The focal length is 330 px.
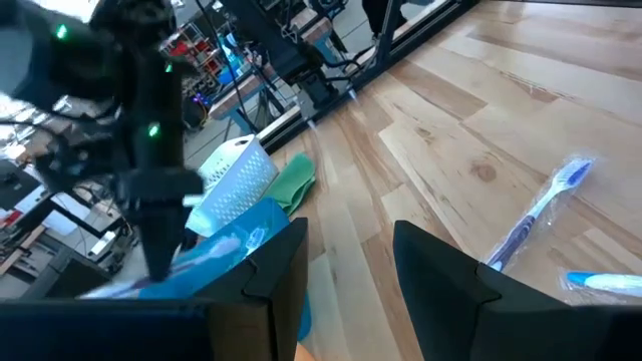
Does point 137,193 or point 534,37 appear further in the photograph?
point 534,37

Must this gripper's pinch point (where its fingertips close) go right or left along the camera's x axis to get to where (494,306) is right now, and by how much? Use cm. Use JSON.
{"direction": "right", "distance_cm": 2.0}

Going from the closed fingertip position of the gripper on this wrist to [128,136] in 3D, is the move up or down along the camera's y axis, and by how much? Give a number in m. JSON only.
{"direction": "up", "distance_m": 0.059}

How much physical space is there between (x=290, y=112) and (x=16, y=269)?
3785 mm

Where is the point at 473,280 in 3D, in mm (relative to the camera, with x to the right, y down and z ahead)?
(31, 20, 66)

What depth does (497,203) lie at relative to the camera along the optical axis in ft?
0.986

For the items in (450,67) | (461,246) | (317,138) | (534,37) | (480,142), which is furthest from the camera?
(317,138)

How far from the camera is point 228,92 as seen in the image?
181.1 centimetres

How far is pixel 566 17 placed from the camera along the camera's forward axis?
1.421ft

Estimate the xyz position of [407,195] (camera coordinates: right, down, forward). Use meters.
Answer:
(0.099, 0.013, 0.380)

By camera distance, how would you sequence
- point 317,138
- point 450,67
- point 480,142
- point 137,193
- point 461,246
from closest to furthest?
1. point 137,193
2. point 461,246
3. point 480,142
4. point 450,67
5. point 317,138

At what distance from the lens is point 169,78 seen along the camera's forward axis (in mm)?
294

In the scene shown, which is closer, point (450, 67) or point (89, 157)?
point (89, 157)

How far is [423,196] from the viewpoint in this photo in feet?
1.190

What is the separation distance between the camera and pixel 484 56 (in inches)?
19.12

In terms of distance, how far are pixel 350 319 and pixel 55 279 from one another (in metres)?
3.597

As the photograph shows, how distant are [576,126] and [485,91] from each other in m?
0.142

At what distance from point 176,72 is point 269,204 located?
19.8 cm

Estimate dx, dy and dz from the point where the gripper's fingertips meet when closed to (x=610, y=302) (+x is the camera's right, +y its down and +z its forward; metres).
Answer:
(0.171, 0.056, 0.093)

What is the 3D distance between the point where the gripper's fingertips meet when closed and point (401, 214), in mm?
266

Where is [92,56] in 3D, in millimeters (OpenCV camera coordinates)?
(-173, -95, 241)

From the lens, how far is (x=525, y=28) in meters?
0.473

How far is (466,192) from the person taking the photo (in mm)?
330

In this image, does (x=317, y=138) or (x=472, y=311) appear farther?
(x=317, y=138)

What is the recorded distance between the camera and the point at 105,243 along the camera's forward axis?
3923 millimetres

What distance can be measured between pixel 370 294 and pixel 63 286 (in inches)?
142.01

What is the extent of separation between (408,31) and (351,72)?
14.6 cm
